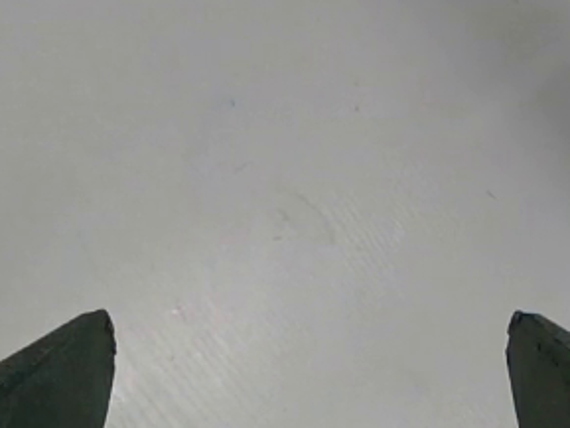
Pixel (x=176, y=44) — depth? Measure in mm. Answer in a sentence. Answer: The camera sees pixel (x=176, y=44) at a depth of 429 millimeters.
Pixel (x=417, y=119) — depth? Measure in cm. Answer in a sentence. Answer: In camera coordinates, pixel (x=417, y=119) has a depth of 47.6 centimeters.
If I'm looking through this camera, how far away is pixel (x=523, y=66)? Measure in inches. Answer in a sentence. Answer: Pixel (x=523, y=66) is at a depth of 20.6 inches.
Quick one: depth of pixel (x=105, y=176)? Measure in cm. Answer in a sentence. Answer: Seen from the camera, pixel (x=105, y=176) lies at a depth of 39.2 centimeters.
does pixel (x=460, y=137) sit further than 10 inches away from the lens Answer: Yes
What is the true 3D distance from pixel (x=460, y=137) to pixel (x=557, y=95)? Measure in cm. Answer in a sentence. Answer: Measured in 3D, the distance from pixel (x=460, y=137) to pixel (x=557, y=95) is 9.5 centimeters.
